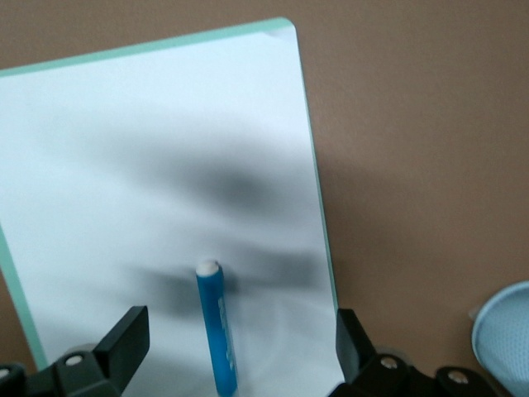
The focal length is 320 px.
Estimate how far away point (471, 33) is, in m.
0.20
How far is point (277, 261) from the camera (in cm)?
22.1
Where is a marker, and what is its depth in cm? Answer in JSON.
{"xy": [217, 332], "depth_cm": 21.6}
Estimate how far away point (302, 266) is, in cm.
22.2
